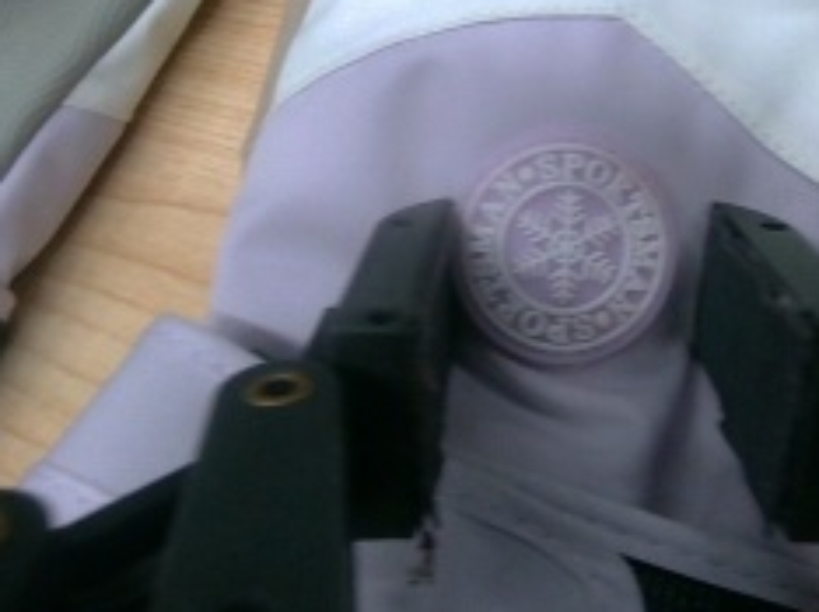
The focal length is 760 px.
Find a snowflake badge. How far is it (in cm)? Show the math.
Location: (565, 246)
Edge pixels: (568, 145), (568, 361)
Apparent span = 361 − 145 = 216 px
True span ≈ 2.6 cm
Depth = focal length × true span ÷ apparent span = 760 × 2.6 ÷ 216 = 9.1 cm
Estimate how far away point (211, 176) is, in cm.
16.0
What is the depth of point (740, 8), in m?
0.098
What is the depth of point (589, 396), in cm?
9.2
